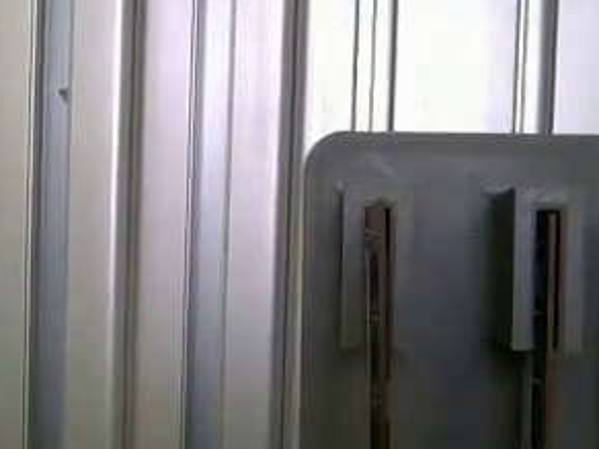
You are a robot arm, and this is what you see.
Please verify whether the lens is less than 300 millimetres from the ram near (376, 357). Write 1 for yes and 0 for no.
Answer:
1
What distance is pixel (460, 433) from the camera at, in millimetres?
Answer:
About 188 millimetres.
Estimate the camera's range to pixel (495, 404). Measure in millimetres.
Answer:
About 188 millimetres.
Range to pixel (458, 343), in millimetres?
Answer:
About 189 millimetres.
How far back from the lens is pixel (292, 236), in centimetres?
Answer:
About 19.9 centimetres.
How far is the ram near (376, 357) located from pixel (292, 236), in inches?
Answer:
About 1.5 inches.
